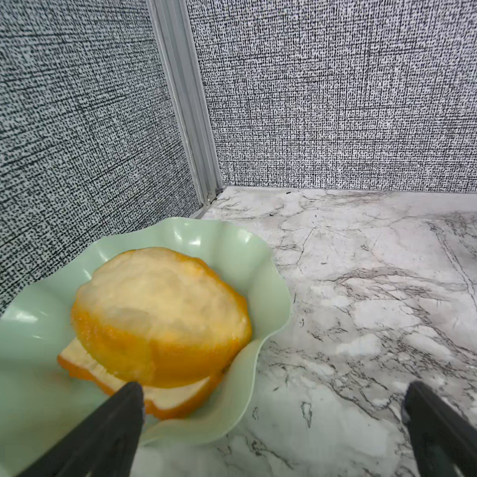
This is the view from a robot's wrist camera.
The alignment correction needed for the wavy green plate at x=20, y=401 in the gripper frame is 15.9 centimeters to the left and 7.3 centimeters down.
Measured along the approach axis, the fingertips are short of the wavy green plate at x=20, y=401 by 4.7 centimeters.
